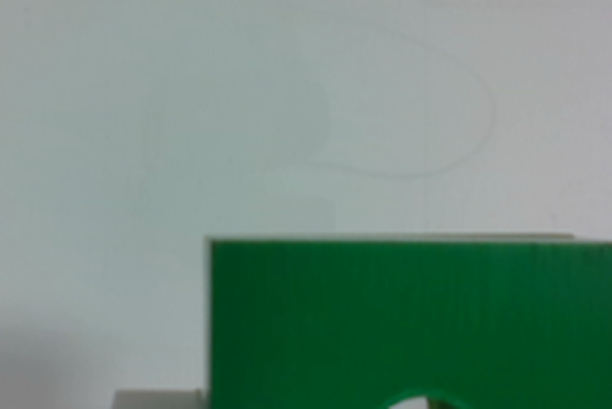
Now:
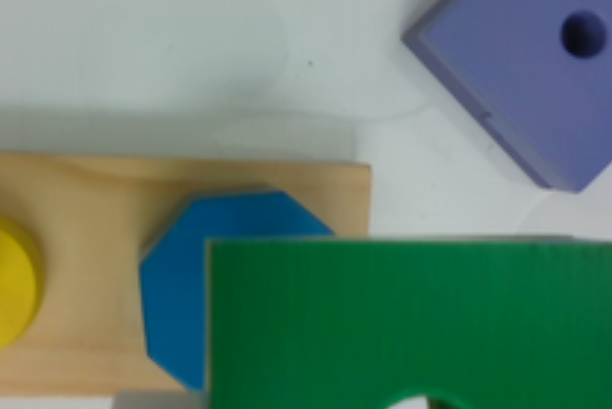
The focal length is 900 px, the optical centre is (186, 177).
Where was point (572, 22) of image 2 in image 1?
out of view
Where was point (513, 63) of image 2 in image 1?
out of view
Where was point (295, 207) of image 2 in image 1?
out of view
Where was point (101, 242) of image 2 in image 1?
out of view
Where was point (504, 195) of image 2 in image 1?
out of view
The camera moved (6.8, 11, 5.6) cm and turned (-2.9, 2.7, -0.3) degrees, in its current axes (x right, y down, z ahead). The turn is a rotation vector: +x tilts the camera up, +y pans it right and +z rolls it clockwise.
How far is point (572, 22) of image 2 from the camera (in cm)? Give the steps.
In image 1: out of view, so can't triangulate
Depth ~ 32.8 cm
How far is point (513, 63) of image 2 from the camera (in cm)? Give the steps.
In image 1: out of view, so can't triangulate
Depth ~ 31.7 cm
